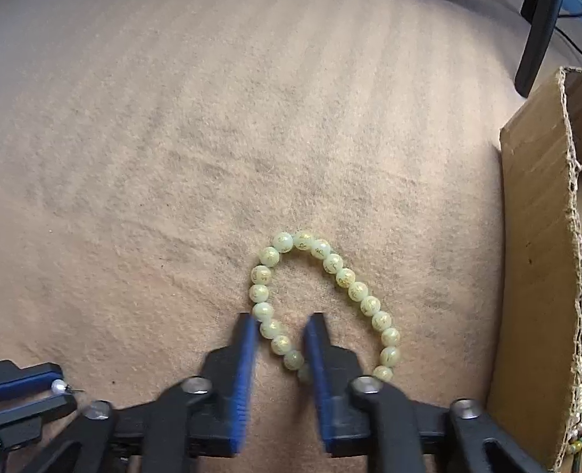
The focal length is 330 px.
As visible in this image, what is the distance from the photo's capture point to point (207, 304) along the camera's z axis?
125 mm

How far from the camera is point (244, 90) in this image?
15.7cm

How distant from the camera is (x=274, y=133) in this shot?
14.8 cm

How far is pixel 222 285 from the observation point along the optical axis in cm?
12.7

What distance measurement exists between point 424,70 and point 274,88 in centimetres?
9.1

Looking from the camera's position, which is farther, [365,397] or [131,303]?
[131,303]

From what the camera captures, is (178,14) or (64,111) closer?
(64,111)

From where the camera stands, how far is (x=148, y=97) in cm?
15.7

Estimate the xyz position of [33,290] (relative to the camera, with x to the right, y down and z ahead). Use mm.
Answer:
(-128, 27, 124)

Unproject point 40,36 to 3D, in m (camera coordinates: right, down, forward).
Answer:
(-0.222, -0.181, 0.187)

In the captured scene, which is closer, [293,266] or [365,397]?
[365,397]

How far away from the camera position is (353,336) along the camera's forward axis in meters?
0.121

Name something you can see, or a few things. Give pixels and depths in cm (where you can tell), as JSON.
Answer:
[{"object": "cardboard box", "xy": [533, 258], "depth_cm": 9.8}, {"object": "bead bracelet", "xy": [320, 279]}]

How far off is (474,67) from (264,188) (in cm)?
16.3

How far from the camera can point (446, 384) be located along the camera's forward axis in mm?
114

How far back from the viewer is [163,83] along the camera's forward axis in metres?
0.160

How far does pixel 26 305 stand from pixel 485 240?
224mm

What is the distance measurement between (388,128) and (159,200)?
0.375ft
